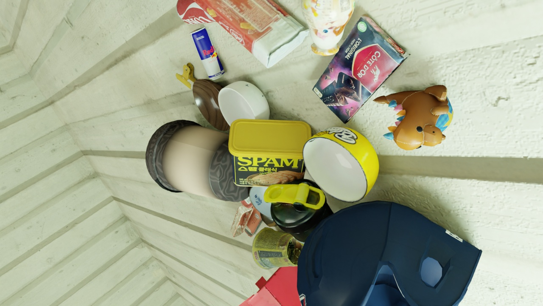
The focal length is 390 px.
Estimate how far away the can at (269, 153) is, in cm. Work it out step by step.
Edge pixels: (228, 137), (311, 136)
True size ≈ 14.4 cm
Apparent size = √((311 - 228)² + (137 - 136)²) = 83 px
Distance from the camera = focal length · true size / apparent size = 390 · 14.4 / 83 = 67.7 cm
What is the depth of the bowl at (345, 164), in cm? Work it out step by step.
Edge pixels: (304, 163), (379, 163)
True size ≈ 11.3 cm
Apparent size = 379 - 304 = 75 px
Distance from the camera = focal length · true size / apparent size = 390 · 11.3 / 75 = 58.8 cm
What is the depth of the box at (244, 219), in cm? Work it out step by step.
Edge pixels: (251, 206), (251, 236)
True size ≈ 7.9 cm
Apparent size = 236 - 206 = 30 px
Distance from the camera = focal length · true size / apparent size = 390 · 7.9 / 30 = 102.7 cm
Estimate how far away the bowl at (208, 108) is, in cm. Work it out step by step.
Edge pixels: (207, 79), (216, 129)
True size ≈ 10.5 cm
Apparent size = √((216 - 207)² + (129 - 79)²) = 51 px
Distance from the camera = focal length · true size / apparent size = 390 · 10.5 / 51 = 80.3 cm
